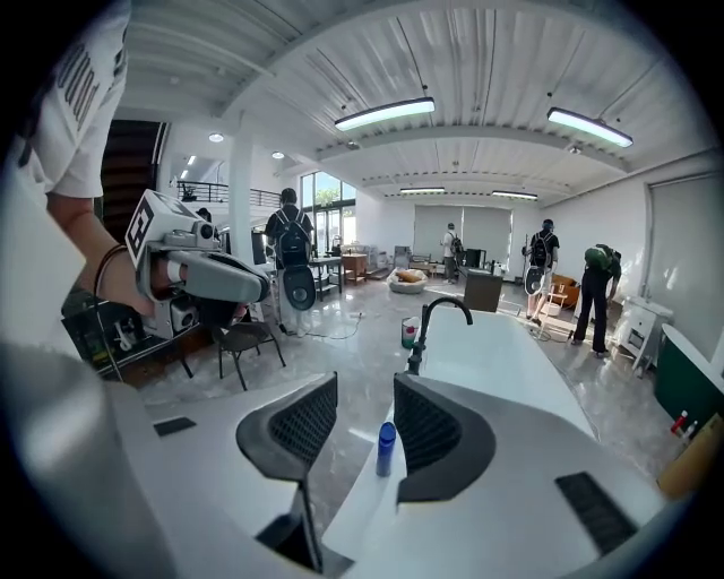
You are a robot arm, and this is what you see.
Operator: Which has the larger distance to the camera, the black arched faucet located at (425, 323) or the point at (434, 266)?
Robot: the point at (434, 266)
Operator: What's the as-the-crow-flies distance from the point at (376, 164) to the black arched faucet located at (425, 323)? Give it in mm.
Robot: 3996 mm
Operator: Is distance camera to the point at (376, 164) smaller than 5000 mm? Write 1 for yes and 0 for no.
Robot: 1
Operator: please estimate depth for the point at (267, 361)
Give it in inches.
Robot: 57.8 in
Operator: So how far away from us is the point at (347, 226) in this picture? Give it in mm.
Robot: 5606 mm
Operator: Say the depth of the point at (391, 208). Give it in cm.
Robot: 517.0 cm
